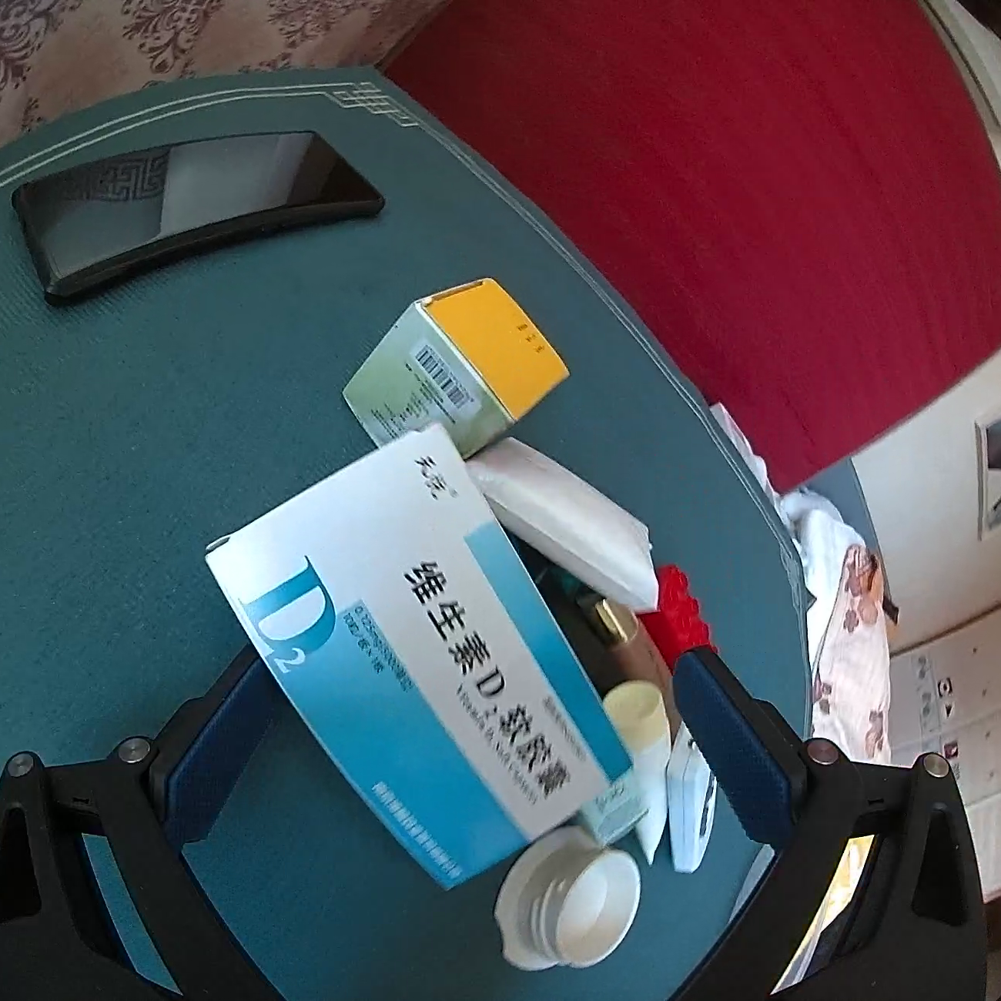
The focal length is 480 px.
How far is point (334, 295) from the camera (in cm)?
17.2
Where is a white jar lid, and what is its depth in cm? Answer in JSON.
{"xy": [571, 902], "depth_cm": 11.9}
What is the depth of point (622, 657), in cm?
16.2
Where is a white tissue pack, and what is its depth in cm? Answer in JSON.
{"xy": [567, 524], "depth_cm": 14.3}
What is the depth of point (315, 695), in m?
0.086
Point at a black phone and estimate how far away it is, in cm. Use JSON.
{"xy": [190, 209], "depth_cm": 12.8}
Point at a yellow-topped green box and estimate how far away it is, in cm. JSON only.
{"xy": [460, 363], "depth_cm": 12.3}
